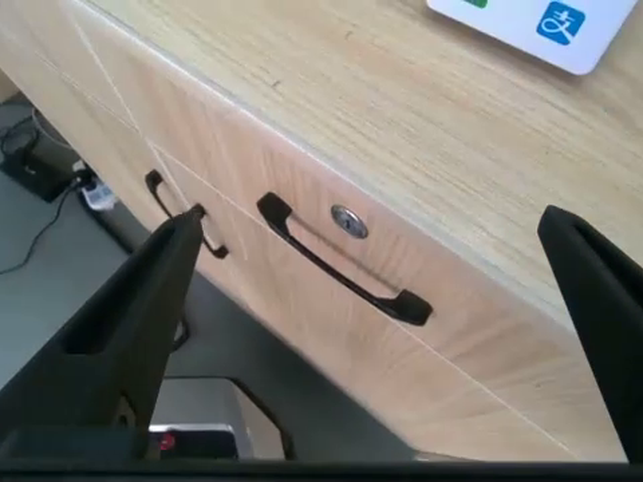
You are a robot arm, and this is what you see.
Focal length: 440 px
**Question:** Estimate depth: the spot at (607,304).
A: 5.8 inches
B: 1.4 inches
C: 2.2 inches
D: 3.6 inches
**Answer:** D

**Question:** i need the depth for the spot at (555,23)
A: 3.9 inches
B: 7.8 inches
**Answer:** B

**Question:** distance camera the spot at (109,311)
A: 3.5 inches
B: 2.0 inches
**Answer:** A

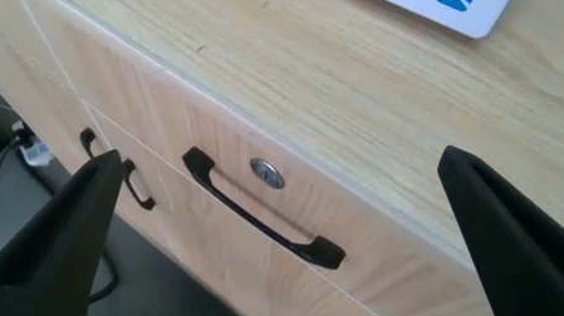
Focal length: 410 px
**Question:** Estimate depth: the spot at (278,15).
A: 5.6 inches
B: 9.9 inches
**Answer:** B

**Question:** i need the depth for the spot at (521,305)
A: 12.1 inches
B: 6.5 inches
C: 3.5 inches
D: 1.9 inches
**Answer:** C

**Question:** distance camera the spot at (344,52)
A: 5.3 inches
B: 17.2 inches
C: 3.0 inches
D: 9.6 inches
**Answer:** D

